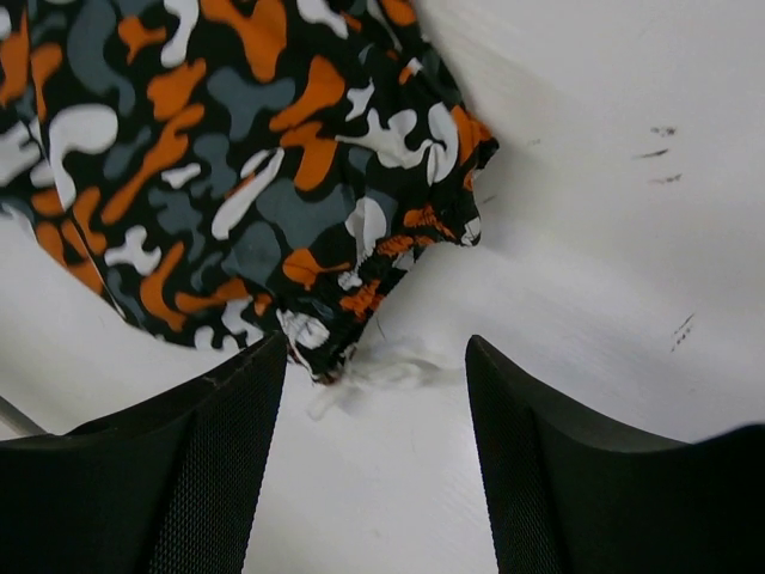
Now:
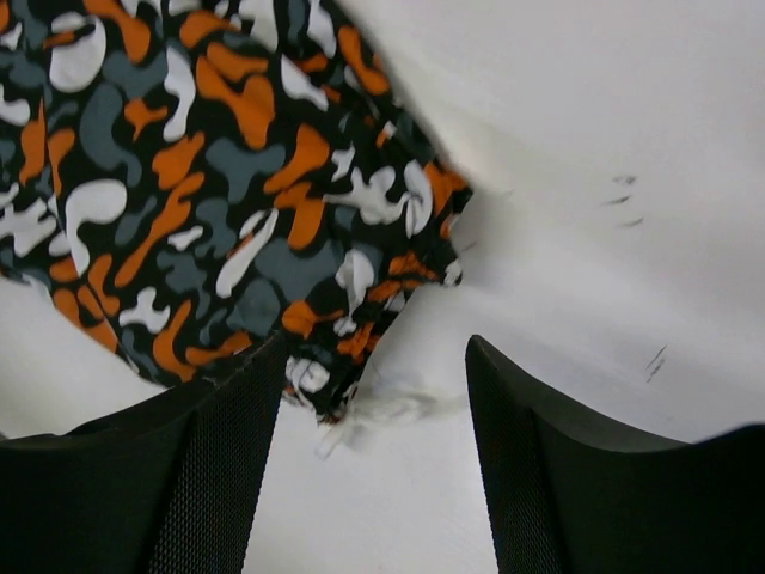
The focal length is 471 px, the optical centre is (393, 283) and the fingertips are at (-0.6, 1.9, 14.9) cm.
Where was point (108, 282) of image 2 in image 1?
[94, 218]
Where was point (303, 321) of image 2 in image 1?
[305, 270]
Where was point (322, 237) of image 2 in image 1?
[332, 180]
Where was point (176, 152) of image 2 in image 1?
[174, 80]
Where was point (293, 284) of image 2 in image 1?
[297, 229]
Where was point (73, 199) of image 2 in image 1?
[58, 124]
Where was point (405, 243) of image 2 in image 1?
[424, 193]
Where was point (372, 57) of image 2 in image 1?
out of view
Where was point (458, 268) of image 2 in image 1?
[477, 227]
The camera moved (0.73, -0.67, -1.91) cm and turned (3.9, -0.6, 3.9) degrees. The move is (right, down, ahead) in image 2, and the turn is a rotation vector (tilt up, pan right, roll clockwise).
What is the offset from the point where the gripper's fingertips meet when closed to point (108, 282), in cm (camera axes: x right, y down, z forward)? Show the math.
In image 1: (94, 218)
Lens distortion: small, but there's too little parallax to triangulate reliably
Estimated depth ≈ 28.5 cm
Right of the camera ≈ -17.5 cm
Down from the camera ≈ 0.0 cm
From the fingertips = (right, down, depth) - fingertips = (-17.5, 0.0, 28.5) - (-0.6, 1.9, 14.9) = (-16.9, -1.9, 13.6) cm
Between the fingers? no
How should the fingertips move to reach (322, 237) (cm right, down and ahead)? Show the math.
In image 1: (332, 180)
Lens distortion: small
With the camera's turn undone = (332, 180) rotated by (-3.9, 0.6, -3.9) degrees = (332, 217)
Disparity in y = 217 - 237 = -20 px
Pixels from centre = 217 - 283 = -66 px
Depth = (focal length × move down - pixels from centre × move ahead) / disparity = (471 × (-0.67) - (-66) × (-1.91)) / (-20) = (-315.57 - 126.06) / (-20) = -441.63 / (-20) = 22.1 cm
Right of the camera = (x - centre x) × depth / focal length = (322 - 393) × 22.1 / 471 = -3.3 cm
Down from the camera = (y - centre y) × depth / focal length = (237 - 283) × 22.1 / 471 = -2.2 cm
From the fingertips = (right, down, depth) - fingertips = (-3.3, -2.2, 22.1) - (-0.6, 1.9, 14.9) = (-2.7, -4.1, 7.2) cm
Between the fingers? no
